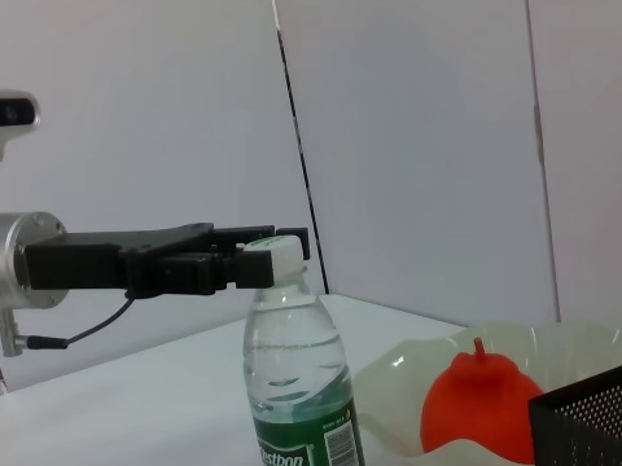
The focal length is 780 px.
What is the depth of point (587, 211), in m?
0.612
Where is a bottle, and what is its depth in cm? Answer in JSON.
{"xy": [299, 390], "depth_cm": 42.5}
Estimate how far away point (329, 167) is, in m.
0.930
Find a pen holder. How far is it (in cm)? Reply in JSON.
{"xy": [613, 465], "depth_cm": 29.4}
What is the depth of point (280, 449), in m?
0.435
